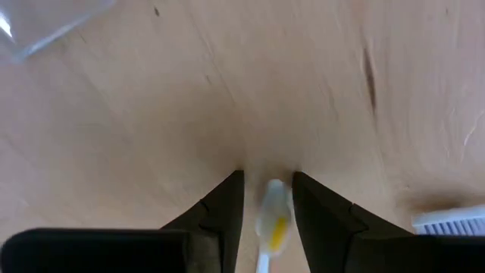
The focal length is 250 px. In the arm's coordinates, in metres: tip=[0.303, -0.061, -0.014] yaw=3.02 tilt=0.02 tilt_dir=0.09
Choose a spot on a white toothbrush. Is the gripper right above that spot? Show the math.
White toothbrush: pixel (273, 216)
Going straight down, the gripper lands at: (267, 181)
Offset right in the image ≈ 0.003 m
Offset up in the image ≈ -0.019 m
Image right, in the arm's axes = (cos(yaw), sin(yaw)) = (cos(3.02), sin(3.02)) = (-0.993, 0.121)
Image up, in the arm's axes = (-sin(yaw), cos(yaw)) = (-0.121, -0.993)
Move = offset right × image right + offset up × image up = 0.003 × (-0.993, 0.121) + (-0.019) × (-0.121, -0.993) = (-0.001, 0.019) m
Goal = tip + move = (0.303, -0.061) + (-0.001, 0.019) = (0.302, -0.042) m
Distance to move = √((-0.001)² + 0.019²) = 0.019 m
Lined up (within 0.02 m)? 0.019 < 0.02, so yes
